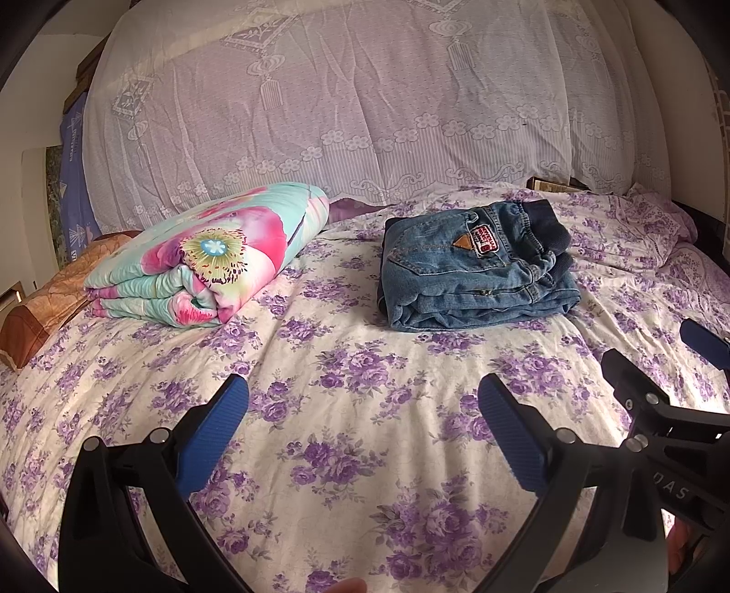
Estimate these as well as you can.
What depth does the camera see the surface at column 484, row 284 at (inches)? About 10.3in.
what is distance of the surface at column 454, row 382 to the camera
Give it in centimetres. Somewhere near 22.0cm.
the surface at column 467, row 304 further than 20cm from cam Yes
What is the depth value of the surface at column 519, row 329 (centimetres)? About 27.0cm.
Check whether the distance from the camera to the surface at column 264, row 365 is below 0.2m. No
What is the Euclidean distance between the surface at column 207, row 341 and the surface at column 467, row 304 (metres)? That's roughly 0.278m.
